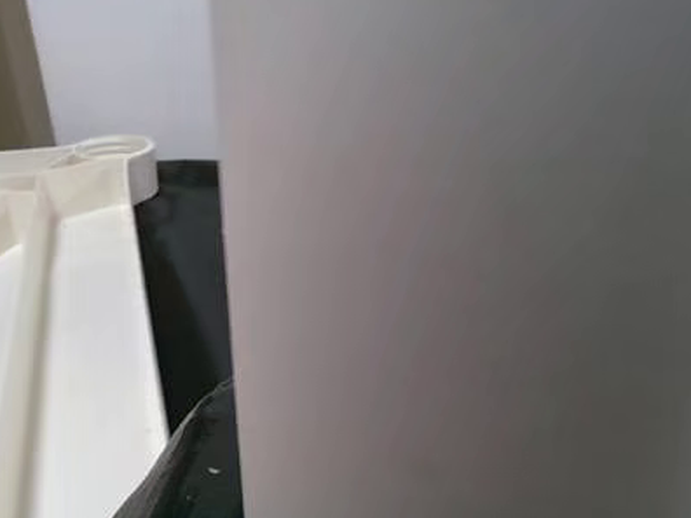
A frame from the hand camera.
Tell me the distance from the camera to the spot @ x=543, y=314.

4.6 cm

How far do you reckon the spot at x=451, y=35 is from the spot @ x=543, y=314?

1.9 cm

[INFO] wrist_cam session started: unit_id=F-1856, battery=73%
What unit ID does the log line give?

The log line gives the unit ID as F-1856.

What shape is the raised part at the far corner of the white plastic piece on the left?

Round, like a short ring

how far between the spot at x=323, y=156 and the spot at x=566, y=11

1.7 cm

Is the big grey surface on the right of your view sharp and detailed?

No, it looks smooth and blurry, with hardly any detail.

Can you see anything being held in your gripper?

No, nothing visibly held

